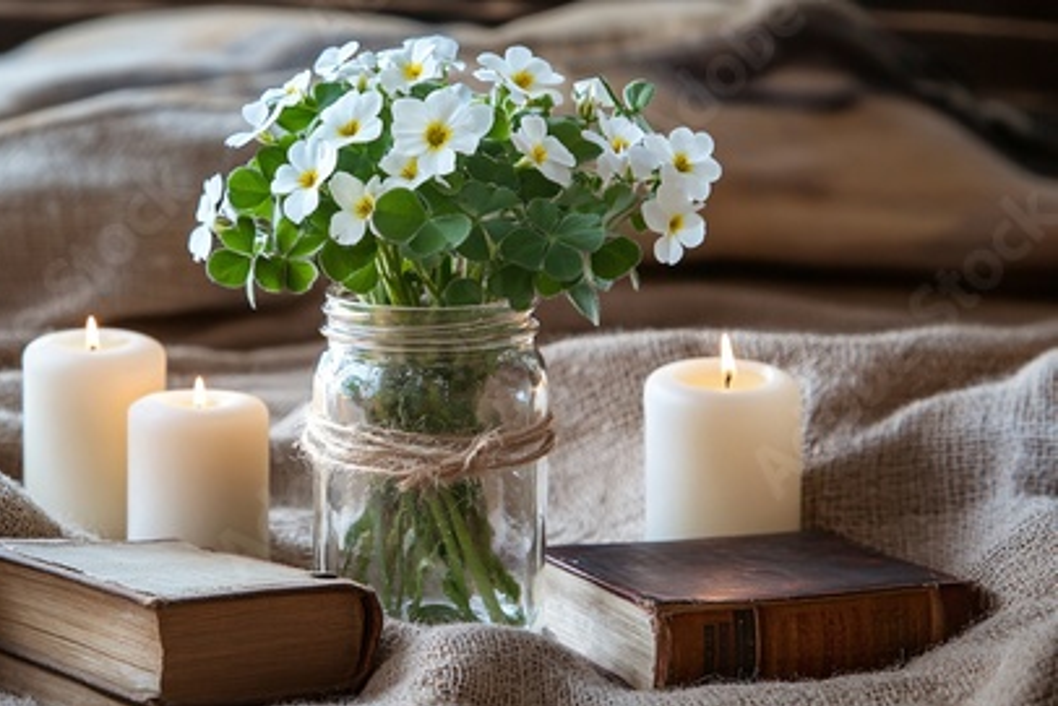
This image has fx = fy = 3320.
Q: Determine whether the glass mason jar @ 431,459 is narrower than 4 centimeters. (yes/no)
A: No
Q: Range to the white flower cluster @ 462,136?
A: 1.302 meters
